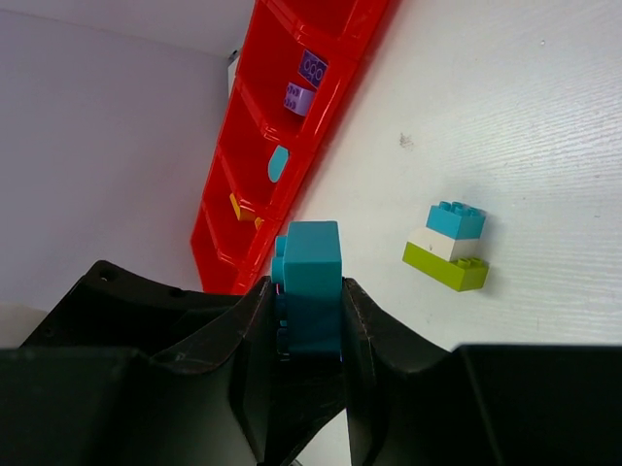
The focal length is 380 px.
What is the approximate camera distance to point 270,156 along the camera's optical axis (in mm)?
610

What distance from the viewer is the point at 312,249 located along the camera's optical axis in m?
0.132

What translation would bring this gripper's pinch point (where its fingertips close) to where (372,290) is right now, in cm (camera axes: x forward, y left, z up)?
(27.8, -7.2, -4.5)

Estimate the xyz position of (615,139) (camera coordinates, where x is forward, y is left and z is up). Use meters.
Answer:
(0.234, -0.190, 0.057)

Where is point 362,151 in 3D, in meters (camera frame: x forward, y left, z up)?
(0.439, -0.062, 0.091)

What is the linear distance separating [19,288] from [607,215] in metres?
0.788

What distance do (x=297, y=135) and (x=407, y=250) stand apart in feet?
0.688

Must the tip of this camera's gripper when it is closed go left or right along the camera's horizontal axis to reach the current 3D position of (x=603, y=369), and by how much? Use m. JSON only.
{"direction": "right", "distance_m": 0.025}

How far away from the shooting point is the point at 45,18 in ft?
2.156

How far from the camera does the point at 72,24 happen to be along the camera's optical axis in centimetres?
67.8

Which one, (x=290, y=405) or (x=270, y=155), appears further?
(x=270, y=155)

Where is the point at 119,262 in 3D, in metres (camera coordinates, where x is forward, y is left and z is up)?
(0.716, 0.355, -0.059)

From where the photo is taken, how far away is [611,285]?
0.236 m

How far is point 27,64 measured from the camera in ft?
2.113

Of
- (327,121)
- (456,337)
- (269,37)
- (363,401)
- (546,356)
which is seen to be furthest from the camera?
(269,37)

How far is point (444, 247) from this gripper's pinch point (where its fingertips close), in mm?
193

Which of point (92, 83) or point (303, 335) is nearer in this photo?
point (303, 335)

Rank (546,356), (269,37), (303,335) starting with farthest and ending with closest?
(269,37) → (303,335) → (546,356)

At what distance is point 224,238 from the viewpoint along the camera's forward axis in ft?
2.128

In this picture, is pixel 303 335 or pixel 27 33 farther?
pixel 27 33

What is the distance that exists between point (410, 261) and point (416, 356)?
27.4 cm

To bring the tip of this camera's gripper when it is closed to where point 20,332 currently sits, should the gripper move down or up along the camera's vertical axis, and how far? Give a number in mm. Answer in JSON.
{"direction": "down", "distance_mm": 19}

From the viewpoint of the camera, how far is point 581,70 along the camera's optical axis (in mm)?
248

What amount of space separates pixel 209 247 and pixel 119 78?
36.3cm

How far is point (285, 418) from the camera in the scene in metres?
0.143

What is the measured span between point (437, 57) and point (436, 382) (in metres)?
0.368

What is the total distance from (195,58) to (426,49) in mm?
590
